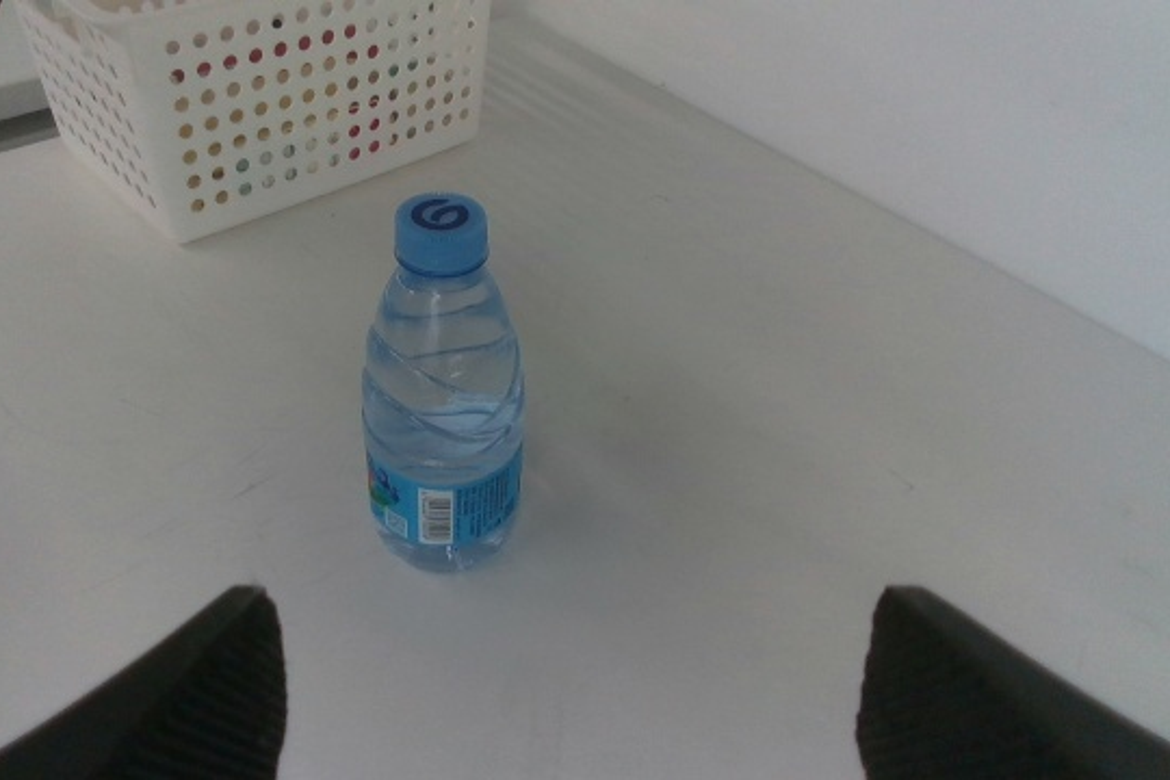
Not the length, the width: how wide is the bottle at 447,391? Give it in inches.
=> about 2.3 in
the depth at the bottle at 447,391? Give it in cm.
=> about 34.9 cm
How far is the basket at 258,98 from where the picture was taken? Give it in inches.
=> about 21.7 in
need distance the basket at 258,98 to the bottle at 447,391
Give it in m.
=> about 0.287 m
